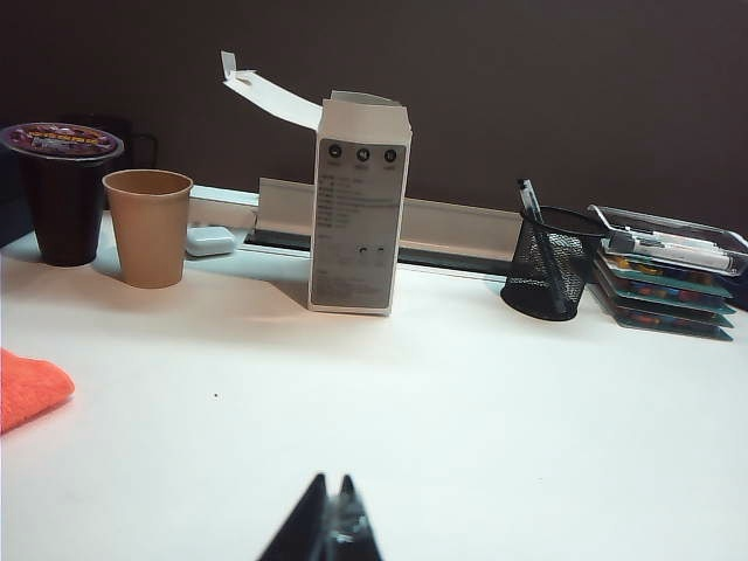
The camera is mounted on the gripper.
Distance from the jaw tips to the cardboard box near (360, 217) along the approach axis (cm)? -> 36.2 centimeters forward.
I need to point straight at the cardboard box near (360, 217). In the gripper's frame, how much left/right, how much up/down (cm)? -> The in-plane displacement from the gripper axis to the cardboard box near (360, 217) amounts to 1.5 centimeters to the left and 9.4 centimeters down.
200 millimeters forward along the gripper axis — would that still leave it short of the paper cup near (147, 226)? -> Yes
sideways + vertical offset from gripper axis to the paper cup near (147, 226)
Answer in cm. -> In the gripper's own frame, pointing the fingers straight at the paper cup near (147, 226) calls for a shift of 19.7 centimeters to the left and 10.0 centimeters down.
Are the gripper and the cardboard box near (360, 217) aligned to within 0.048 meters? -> No
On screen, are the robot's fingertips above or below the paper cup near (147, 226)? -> In the camera image, the robot's fingertips are below the paper cup near (147, 226).
